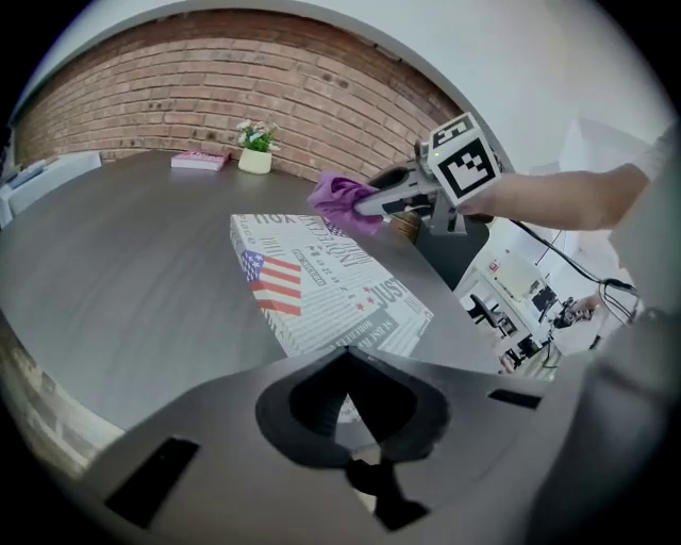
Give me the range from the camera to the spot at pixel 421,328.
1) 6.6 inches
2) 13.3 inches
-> 1)
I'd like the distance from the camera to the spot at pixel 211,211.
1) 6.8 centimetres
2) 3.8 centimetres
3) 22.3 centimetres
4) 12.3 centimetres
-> 3)
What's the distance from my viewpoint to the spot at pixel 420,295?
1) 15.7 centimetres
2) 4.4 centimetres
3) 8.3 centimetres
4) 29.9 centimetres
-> 4)
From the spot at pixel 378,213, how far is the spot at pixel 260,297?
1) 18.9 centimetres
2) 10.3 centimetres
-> 1)
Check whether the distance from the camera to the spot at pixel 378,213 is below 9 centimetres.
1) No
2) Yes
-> 1)
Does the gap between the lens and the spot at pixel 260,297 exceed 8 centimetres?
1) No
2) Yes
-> 2)
